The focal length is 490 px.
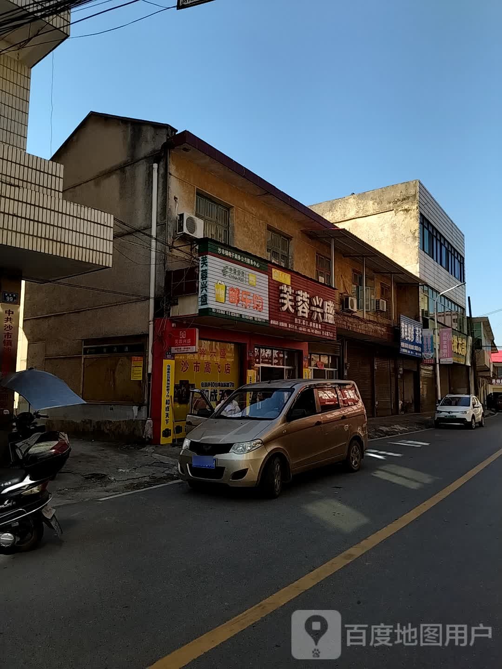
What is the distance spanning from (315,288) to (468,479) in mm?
9736

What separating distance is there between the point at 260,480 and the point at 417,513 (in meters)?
2.16

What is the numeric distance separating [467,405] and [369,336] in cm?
540

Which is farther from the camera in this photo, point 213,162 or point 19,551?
point 213,162

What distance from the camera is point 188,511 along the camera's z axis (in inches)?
259

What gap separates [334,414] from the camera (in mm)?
9141

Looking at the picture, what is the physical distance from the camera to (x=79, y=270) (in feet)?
36.8

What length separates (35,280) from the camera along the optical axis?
1215 centimetres

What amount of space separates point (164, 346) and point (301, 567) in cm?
930

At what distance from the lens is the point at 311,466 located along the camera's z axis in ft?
27.0

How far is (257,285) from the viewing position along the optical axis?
14.3 metres

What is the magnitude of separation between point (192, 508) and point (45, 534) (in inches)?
74.6

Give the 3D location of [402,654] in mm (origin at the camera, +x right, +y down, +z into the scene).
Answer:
(952, 2013, 3096)

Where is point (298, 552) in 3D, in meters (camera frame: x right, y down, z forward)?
(0.48, 2.18, 4.91)

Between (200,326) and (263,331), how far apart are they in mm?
2837

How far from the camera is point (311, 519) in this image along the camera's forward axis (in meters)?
6.15

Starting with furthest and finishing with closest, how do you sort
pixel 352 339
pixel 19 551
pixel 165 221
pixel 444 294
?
pixel 444 294 → pixel 352 339 → pixel 165 221 → pixel 19 551

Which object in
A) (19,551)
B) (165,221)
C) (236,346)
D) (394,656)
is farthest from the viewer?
(236,346)

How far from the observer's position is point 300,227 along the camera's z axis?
1934 cm

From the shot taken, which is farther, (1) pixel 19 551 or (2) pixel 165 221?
(2) pixel 165 221

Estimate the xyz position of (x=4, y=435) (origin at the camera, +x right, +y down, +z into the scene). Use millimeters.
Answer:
(-3421, 1396, 6828)

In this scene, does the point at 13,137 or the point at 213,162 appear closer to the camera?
the point at 13,137

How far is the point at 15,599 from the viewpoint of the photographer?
3881mm
